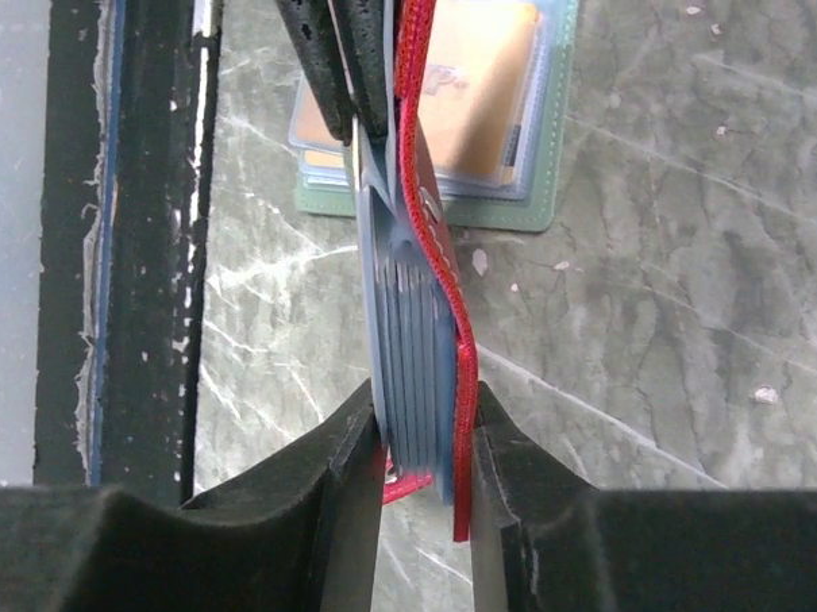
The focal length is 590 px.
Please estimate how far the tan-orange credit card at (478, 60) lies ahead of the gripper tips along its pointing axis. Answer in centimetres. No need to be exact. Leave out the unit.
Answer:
10
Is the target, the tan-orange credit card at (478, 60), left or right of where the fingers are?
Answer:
right
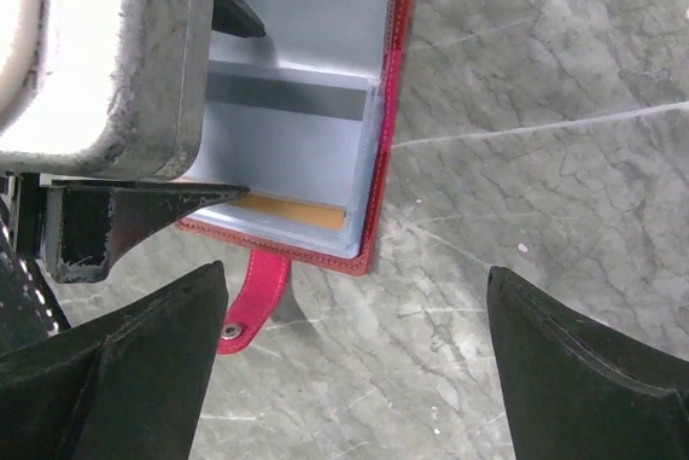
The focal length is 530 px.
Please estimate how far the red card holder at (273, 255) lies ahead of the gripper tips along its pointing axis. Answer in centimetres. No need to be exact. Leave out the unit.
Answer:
7
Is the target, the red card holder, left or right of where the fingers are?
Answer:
left
